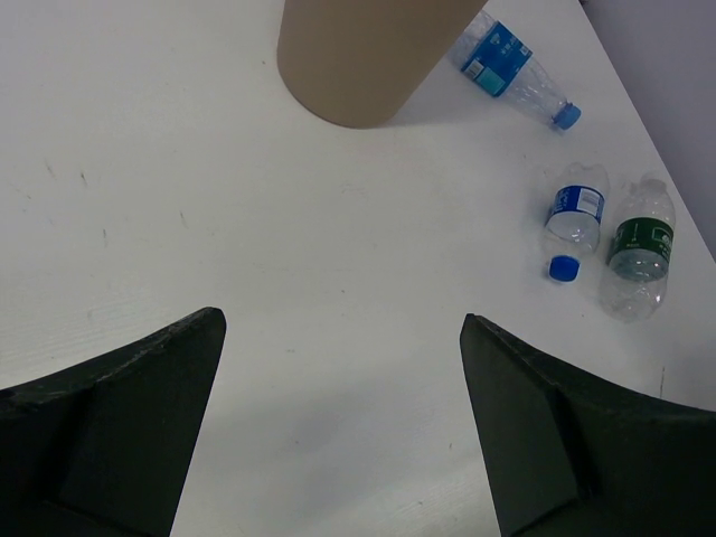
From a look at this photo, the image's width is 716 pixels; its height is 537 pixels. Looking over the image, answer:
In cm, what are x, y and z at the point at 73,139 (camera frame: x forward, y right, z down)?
(38.1, -24.9, -11.7)

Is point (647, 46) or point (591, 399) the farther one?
point (647, 46)

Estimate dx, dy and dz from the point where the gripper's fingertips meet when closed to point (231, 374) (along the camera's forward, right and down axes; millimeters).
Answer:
(217, -100, 68)

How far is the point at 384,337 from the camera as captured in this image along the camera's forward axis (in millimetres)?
427

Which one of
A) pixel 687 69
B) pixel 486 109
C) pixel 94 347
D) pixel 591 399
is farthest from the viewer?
pixel 687 69

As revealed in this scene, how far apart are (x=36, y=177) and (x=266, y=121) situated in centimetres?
21.2

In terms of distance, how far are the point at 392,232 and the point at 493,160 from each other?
0.631 feet

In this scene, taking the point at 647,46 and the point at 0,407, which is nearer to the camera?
the point at 0,407

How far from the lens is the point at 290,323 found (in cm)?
39.8

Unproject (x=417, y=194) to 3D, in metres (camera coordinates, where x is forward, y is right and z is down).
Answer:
(0.498, 0.068, -0.089)

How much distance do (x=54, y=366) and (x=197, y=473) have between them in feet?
0.44

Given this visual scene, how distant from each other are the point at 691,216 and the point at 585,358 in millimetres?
388

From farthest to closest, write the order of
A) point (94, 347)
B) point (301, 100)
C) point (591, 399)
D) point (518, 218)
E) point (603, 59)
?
1. point (603, 59)
2. point (518, 218)
3. point (301, 100)
4. point (94, 347)
5. point (591, 399)

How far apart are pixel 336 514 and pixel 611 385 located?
13.25 inches

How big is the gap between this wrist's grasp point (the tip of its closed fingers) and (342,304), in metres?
0.27

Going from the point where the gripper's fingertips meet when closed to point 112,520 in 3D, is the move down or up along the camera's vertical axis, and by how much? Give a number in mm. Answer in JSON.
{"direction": "down", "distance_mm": 32}

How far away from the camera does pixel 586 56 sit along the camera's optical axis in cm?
71.6

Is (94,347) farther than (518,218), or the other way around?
(518,218)

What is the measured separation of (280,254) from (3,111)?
0.26m

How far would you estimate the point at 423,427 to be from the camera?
412 millimetres

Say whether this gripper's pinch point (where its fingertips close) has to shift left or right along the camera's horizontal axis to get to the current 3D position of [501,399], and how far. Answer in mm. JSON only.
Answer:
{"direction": "right", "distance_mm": 41}

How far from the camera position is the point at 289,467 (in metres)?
0.36

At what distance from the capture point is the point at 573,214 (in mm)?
512

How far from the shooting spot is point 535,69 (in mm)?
590

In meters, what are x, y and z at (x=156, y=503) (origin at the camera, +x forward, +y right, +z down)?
(0.103, -0.048, 0.055)

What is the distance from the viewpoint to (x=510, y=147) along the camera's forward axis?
0.58 metres

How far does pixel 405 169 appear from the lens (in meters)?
0.50
